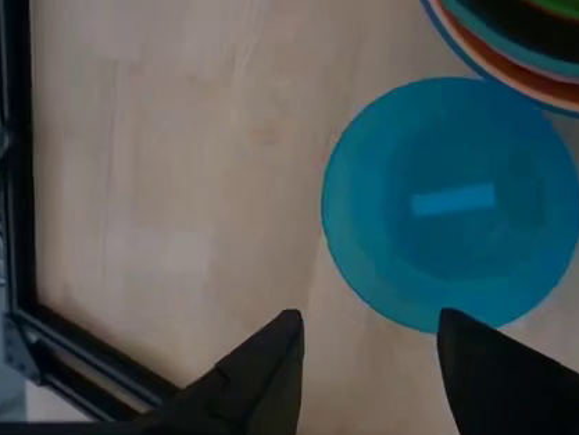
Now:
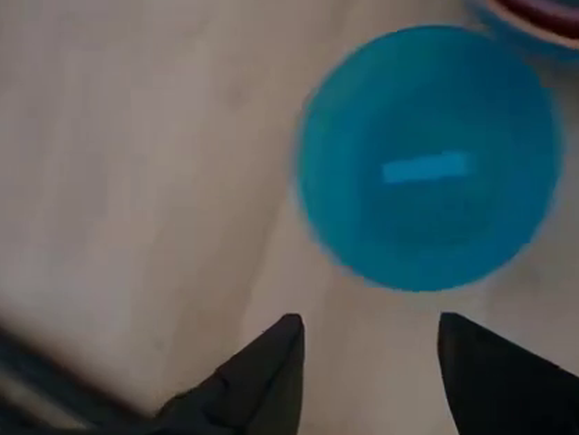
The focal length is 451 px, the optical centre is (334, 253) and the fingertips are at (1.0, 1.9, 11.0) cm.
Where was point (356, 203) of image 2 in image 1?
[388, 235]
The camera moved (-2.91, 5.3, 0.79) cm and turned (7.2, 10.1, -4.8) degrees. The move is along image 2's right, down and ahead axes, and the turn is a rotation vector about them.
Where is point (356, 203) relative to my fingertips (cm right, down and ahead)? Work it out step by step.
Same point in image 1: (388, 235)
Lens distortion: small
With the camera's turn undone = (388, 235) rotated by (-7.2, -10.1, 4.8) degrees = (307, 293)
Disparity in y = 293 - 203 = 90 px
Pixels from centre = 293 - 253 = 40 px
Depth = (focal length * move down - pixels from centre * move ahead) / disparity = (451 * 5.3 - 40 * 0.79) / 90 = (2390.3 - 31.6) / 90 = 2358.7 / 90 = 26.2 cm
Right of the camera = (x - centre x) * depth / focal length = (356 - 334) * 26.2 / 451 = 1.3 cm
Down from the camera = (y - centre y) * depth / focal length = (203 - 253) * 26.2 / 451 = -2.9 cm
Offset = (right, down, depth) - fingertips = (1.3, -2.9, 26.2) - (1.0, 1.9, 11.0) = (0.3, -4.8, 15.2) cm
Between the fingers? no
